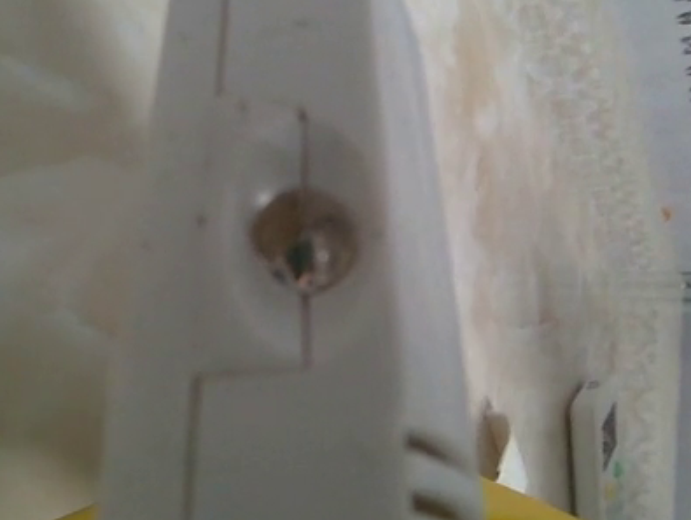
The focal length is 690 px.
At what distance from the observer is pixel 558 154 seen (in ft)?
1.18

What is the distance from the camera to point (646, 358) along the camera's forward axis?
0.58m

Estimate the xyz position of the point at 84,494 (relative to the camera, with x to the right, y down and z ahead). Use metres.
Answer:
(-0.042, 0.038, 0.109)

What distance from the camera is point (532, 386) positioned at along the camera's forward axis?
31.3 cm

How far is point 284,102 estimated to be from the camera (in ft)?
0.18

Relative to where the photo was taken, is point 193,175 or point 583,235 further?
point 583,235

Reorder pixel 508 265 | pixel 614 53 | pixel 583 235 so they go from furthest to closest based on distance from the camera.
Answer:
pixel 614 53
pixel 583 235
pixel 508 265

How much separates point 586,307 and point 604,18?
0.654 ft

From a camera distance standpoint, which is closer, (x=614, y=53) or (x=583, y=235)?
(x=583, y=235)

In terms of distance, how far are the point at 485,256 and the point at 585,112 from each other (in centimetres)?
19.0

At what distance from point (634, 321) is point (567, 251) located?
199mm

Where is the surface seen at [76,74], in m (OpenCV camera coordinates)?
(-0.044, -0.030, 0.108)

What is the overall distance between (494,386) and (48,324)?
0.20 m

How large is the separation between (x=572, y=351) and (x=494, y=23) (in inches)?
7.26

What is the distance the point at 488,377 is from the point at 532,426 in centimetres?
6.1

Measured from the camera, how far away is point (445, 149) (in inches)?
9.20

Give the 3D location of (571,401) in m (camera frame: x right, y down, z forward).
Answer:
(0.118, 0.074, 0.369)

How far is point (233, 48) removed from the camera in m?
0.06

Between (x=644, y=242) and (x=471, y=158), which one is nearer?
(x=471, y=158)

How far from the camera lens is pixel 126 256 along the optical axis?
0.12 m

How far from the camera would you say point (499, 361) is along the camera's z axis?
277 mm

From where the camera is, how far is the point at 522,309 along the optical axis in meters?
0.30

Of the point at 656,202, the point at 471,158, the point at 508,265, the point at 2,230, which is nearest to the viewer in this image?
the point at 2,230
